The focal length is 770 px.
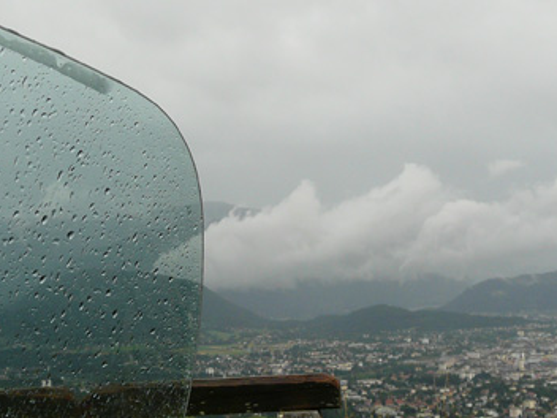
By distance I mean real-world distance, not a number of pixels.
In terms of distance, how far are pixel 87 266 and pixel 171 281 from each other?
0.99 feet

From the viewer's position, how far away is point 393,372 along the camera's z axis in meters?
19.4

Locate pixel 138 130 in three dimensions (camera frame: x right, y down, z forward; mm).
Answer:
(-276, -153, 1528)

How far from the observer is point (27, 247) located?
1.17m

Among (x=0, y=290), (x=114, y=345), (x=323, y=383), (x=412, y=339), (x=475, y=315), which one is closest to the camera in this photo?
(x=0, y=290)

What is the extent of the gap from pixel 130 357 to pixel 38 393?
0.84 feet

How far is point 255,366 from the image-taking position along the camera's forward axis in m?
8.25

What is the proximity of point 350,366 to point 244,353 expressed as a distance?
20.7 ft

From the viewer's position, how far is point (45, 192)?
1213 millimetres

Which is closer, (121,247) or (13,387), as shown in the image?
(13,387)

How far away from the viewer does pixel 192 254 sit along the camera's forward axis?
66.4 inches

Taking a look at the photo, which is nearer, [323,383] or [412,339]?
[323,383]

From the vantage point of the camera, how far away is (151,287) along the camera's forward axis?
1499mm

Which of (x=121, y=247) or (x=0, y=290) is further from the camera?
(x=121, y=247)

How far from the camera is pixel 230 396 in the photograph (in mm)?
6010

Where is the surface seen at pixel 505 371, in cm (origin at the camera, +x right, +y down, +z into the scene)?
(744, 533, 2489)

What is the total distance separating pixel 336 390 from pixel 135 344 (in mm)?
4819

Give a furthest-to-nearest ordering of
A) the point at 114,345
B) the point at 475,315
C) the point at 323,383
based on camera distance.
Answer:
1. the point at 475,315
2. the point at 323,383
3. the point at 114,345

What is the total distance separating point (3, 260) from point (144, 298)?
392mm

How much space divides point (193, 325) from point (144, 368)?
0.23 m

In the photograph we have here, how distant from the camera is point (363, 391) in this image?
541 inches

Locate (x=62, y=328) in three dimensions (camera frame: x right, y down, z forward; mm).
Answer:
(-348, 194, 1245)

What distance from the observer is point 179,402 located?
168 cm
